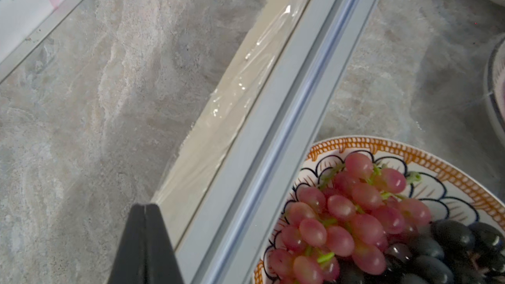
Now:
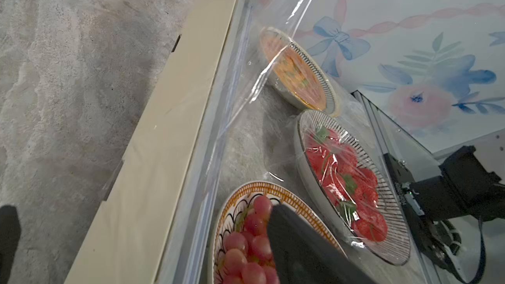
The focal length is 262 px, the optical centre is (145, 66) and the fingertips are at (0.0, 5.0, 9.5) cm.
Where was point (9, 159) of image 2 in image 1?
[106, 115]
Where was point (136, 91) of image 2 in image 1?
[213, 46]
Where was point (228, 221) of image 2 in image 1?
[306, 175]
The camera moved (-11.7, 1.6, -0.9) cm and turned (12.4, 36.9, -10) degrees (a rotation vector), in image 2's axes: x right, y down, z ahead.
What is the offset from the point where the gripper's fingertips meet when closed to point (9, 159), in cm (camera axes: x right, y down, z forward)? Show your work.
Match in image 1: (106, 115)
Lens distortion: small
Corrected for the turn = (106, 115) rotated by (-12.4, -36.9, 10) degrees = (-157, 184)
Disparity in x = -157 − 9 = -166 px
Pixels from centre = -157 − 145 = -302 px
Depth = (focal length × move right − pixels from centre × move ahead) / disparity = (262 × (-11.7) − (-302) × (-0.9)) / (-166) = (-3065.4 − 271.8) / (-166) = -3337.2 / (-166) = 20.1 cm
Right of the camera ≈ -10.4 cm
Down from the camera ≈ 6.7 cm
From the fingertips = (right, down, depth) − fingertips = (-10.4, 6.7, 20.1) − (0.0, 5.0, 9.5) = (-10.4, 1.7, 10.6) cm
Between the fingers? no
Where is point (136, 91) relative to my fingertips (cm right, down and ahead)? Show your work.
Match in image 1: (213, 46)
Lens distortion: small
Corrected for the turn = (213, 46) rotated by (-12.4, -36.9, 10) degrees = (34, 102)
Disparity in x = 34 − 136 = -102 px
Pixels from centre = 34 − 145 = -111 px
Depth = (focal length × move right − pixels from centre × move ahead) / disparity = (262 × (-11.7) − (-111) × (-0.9)) / (-102) = (-3065.4 − 99.9) / (-102) = -3165.3 / (-102) = 31.0 cm
Right of the camera ≈ -1.1 cm
Down from the camera ≈ 2.8 cm
From the fingertips = (right, down, depth) − fingertips = (-1.1, 2.8, 31.0) − (0.0, 5.0, 9.5) = (-1.1, -2.2, 21.5) cm
Between the fingers? no
